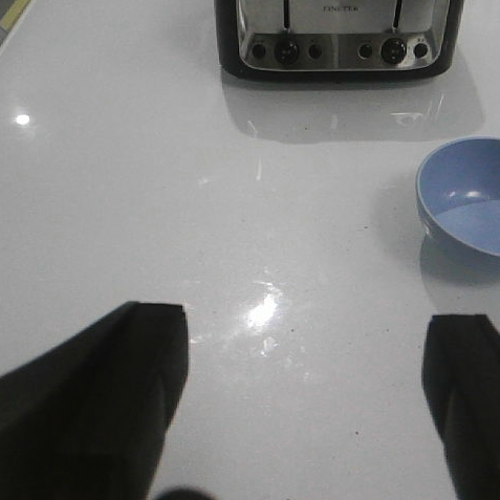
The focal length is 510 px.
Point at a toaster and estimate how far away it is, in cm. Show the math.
Location: (273, 38)
Edge pixels: (217, 38), (455, 38)
Apparent span = 455 - 217 = 238 px
True span ≈ 25.9 cm
Distance = focal length * true span / apparent span = 510 * 25.9 / 238 = 55.5 cm
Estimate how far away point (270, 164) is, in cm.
51.0
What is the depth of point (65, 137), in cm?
52.8
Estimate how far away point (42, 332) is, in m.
0.383
